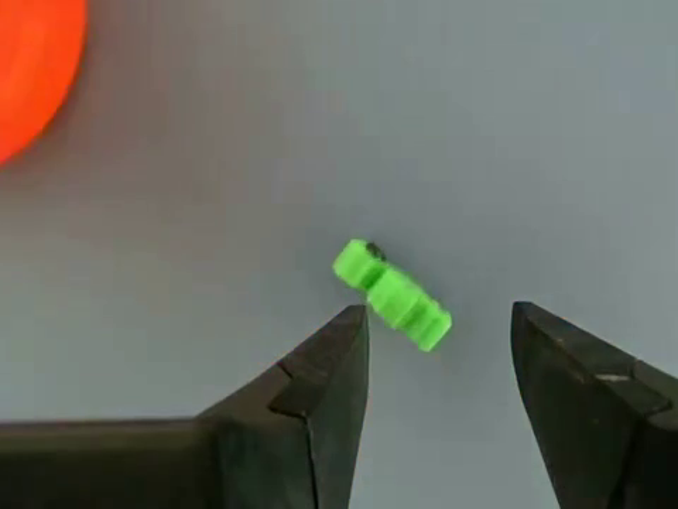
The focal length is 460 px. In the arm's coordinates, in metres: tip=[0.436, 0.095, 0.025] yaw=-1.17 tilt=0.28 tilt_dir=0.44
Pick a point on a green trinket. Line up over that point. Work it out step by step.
Green trinket: pixel (391, 296)
Going straight down, the gripper lands at: (433, 319)
Offset right in the image ≈ -0.010 m
Offset up in the image ≈ 0.007 m
Image right, in the arm's axes = (cos(yaw), sin(yaw)) = (cos(-1.17), sin(-1.17)) = (0.390, -0.921)
Image up, in the arm's axes = (-sin(yaw), cos(yaw)) = (0.921, 0.390)
Move = offset right * image right + offset up * image up = -0.010 * (0.390, -0.921) + 0.007 * (0.921, 0.390) = (0.003, 0.012) m
New position = tip + move = (0.436, 0.095) + (0.003, 0.012) = (0.439, 0.107) m
Length of the move = sqrt(0.003^2 + 0.012^2) = 0.012 m
Lined up already (within 0.02 m)? 0.012 < 0.02, so yes
